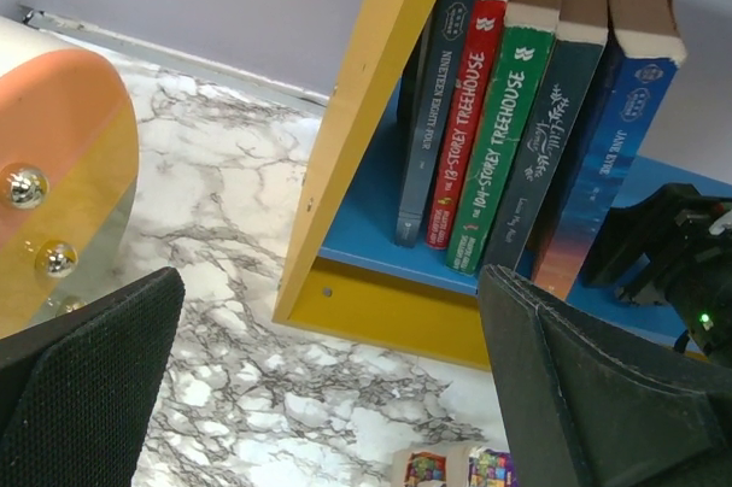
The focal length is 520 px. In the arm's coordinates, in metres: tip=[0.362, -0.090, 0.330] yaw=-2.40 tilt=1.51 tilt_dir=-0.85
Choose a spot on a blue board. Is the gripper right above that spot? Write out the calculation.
Blue board: pixel (358, 245)
Where the gripper would land: (221, 472)
Offset right in the picture ≈ 0.064 m
Offset up in the picture ≈ 0.126 m
Picture right, in the arm's axes = (cos(yaw), sin(yaw)) = (cos(-2.40), sin(-2.40)) = (-0.737, -0.675)
Picture up, in the arm's axes = (-sin(yaw), cos(yaw)) = (0.675, -0.737)
Move = offset right × picture right + offset up × picture up = 0.064 × (-0.737, -0.675) + 0.126 × (0.675, -0.737) = (0.038, -0.136) m
New position = tip + move = (0.362, -0.090) + (0.038, -0.136) = (0.400, -0.226) m
Length of the move = √(0.038² + (-0.136)²) = 0.141 m
Lined up (within 0.02 m)? 0.141 ≥ 0.02, so no
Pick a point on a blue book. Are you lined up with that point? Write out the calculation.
Blue book: pixel (642, 58)
Where the gripper would land: (221, 472)
Offset right in the picture ≈ 0.132 m
Offset up in the picture ≈ 0.115 m
Picture right, in the arm's axes = (cos(yaw), sin(yaw)) = (cos(-2.40), sin(-2.40)) = (-0.737, -0.675)
Picture up, in the arm's axes = (-sin(yaw), cos(yaw)) = (0.675, -0.737)
Move = offset right × picture right + offset up × picture up = 0.132 × (-0.737, -0.675) + 0.115 × (0.675, -0.737) = (-0.020, -0.174) m
New position = tip + move = (0.362, -0.090) + (-0.020, -0.174) = (0.342, -0.264) m
Length of the move = √((-0.020)² + (-0.174)²) = 0.175 m
Lined up (within 0.02 m)? 0.175 ≥ 0.02, so no
